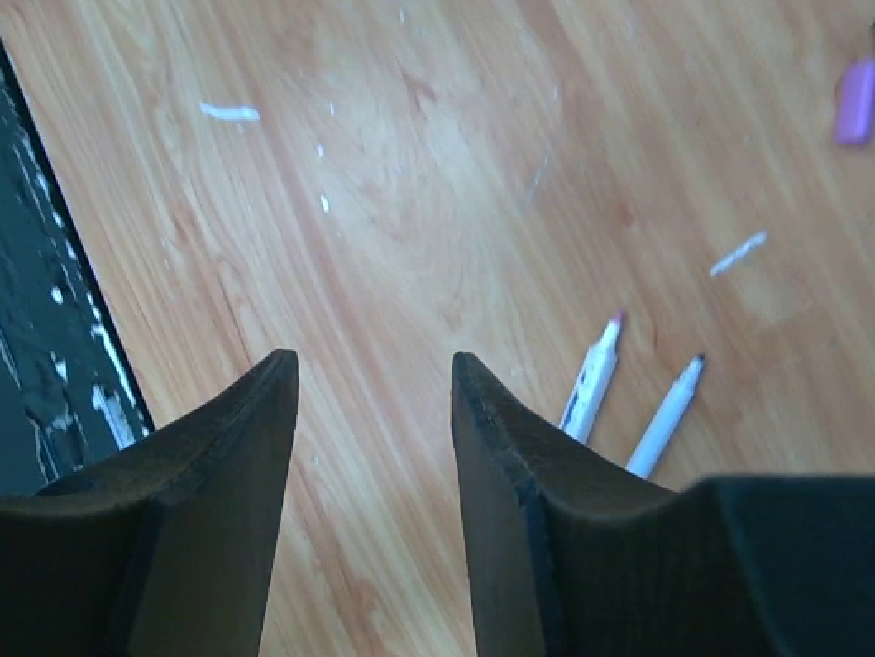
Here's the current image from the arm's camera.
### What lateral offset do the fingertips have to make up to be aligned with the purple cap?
18.6 cm to the right.

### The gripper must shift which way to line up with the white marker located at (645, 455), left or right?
Right.

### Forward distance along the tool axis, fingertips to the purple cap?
13.4 cm.

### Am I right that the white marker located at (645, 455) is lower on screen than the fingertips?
Yes.

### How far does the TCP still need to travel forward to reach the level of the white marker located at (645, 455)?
4.0 cm.

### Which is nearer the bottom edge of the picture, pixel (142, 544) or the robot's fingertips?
Pixel (142, 544).

